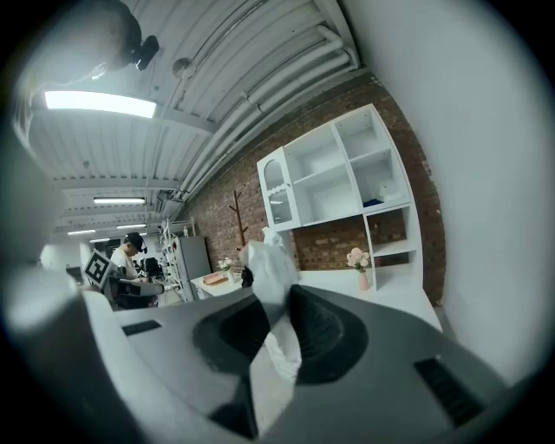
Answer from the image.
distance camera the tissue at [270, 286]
92 millimetres
